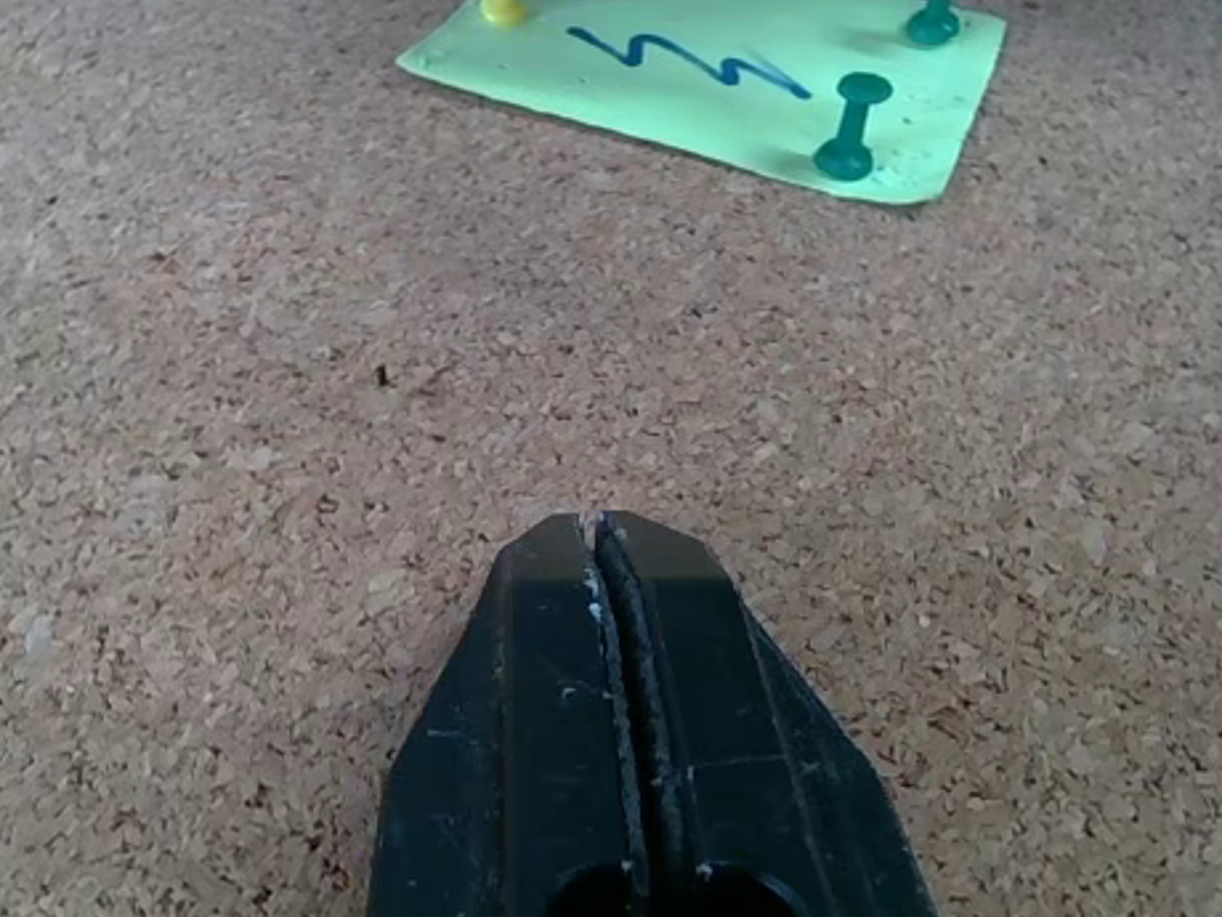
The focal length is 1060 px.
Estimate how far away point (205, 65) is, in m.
0.167
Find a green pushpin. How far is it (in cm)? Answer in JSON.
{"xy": [843, 160], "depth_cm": 14.5}
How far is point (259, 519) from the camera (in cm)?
11.4
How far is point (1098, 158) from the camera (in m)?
0.144
